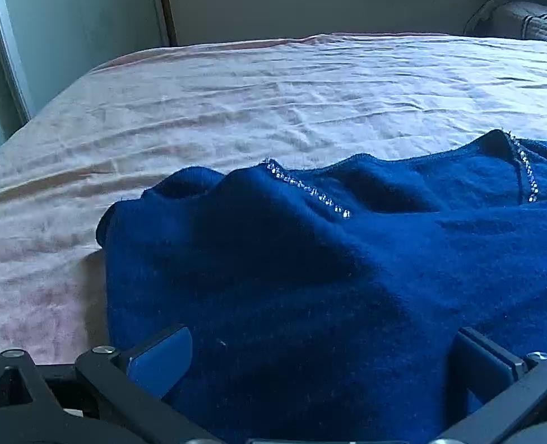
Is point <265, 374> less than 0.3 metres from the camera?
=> Yep
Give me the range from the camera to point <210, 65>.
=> 0.524 metres
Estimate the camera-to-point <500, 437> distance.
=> 0.060 metres
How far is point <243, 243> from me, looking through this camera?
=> 0.181 metres
